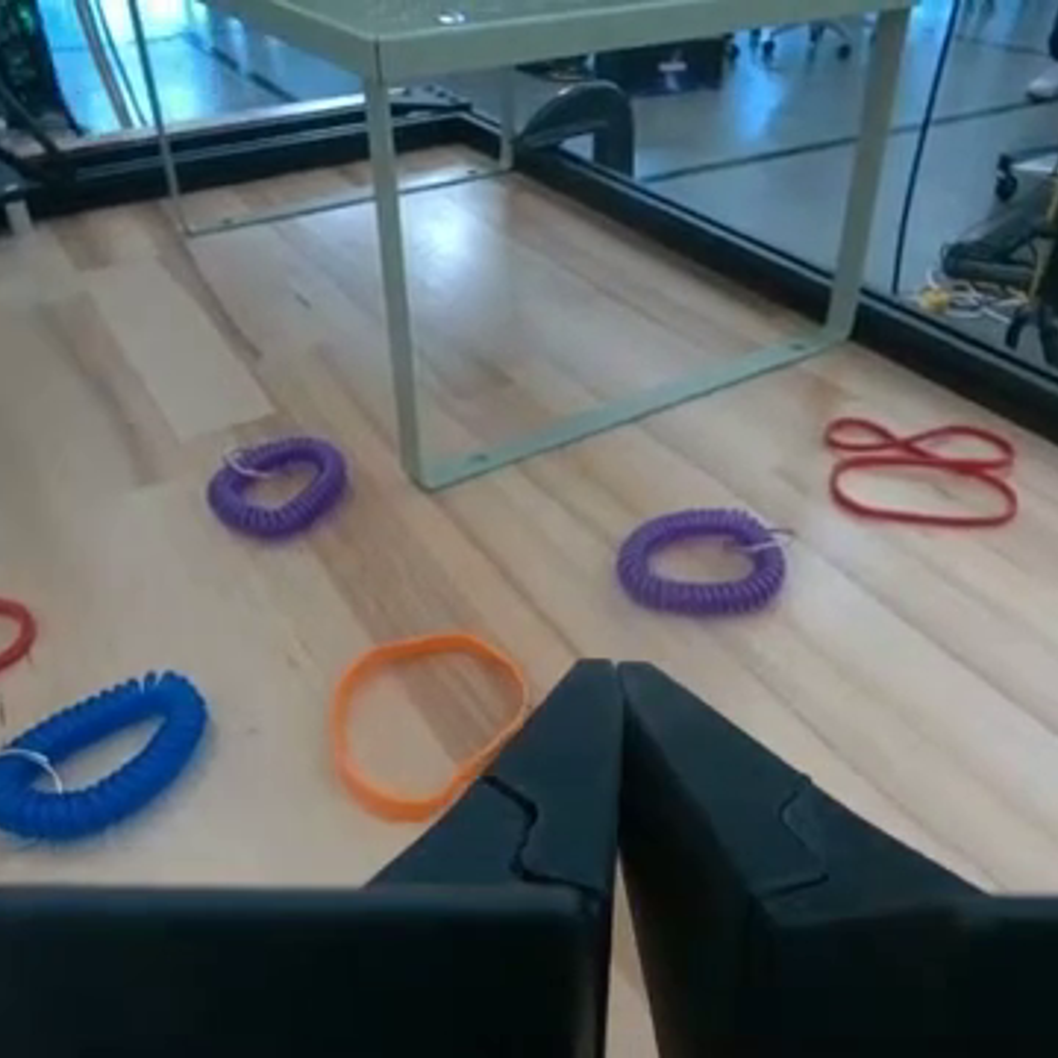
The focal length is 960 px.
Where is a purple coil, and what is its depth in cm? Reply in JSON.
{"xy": [733, 598], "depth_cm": 29.6}
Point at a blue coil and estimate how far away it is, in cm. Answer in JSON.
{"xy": [33, 812], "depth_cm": 23.0}
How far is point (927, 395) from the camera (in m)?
0.41
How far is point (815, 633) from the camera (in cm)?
29.1
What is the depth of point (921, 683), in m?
0.27
